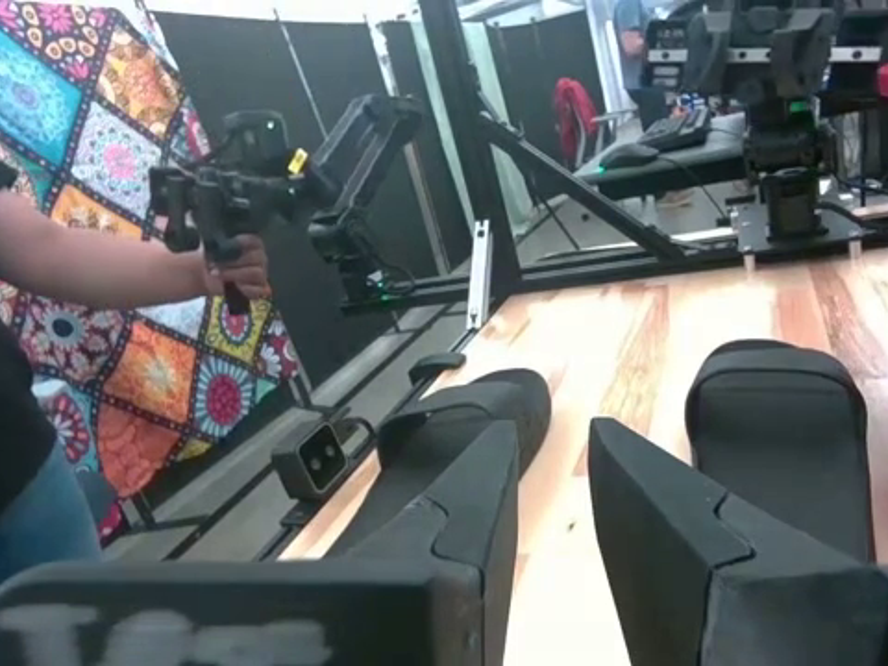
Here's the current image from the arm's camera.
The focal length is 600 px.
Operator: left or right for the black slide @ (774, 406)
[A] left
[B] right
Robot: B
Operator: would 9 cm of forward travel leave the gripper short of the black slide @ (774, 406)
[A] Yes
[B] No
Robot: A
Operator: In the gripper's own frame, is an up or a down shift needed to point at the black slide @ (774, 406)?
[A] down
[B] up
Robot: A
